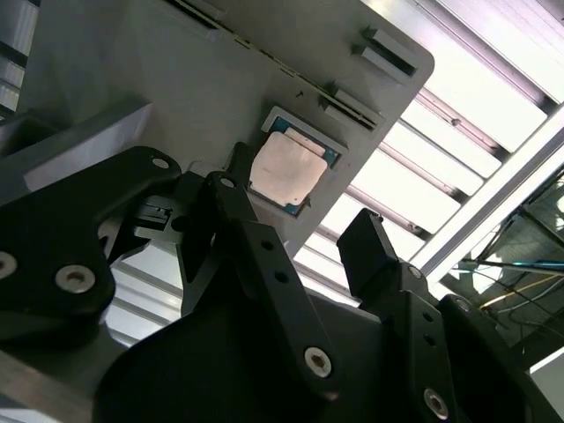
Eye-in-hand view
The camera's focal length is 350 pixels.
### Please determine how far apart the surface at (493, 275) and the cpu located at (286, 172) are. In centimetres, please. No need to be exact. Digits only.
135

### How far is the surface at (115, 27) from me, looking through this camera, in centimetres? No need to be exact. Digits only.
20

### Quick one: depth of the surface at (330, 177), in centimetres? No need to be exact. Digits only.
25

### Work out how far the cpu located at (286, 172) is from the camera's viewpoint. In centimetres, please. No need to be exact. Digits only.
23

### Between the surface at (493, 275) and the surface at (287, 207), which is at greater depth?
surface at (493, 275)

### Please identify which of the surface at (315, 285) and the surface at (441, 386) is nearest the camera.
surface at (441, 386)

